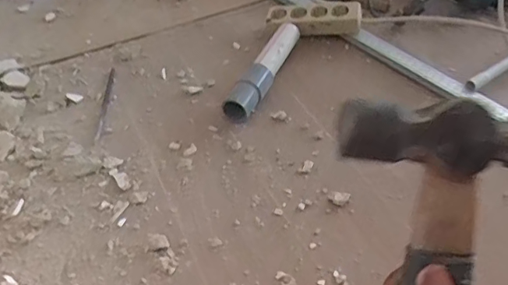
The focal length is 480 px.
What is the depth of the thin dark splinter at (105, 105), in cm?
95.4
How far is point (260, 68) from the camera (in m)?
0.930
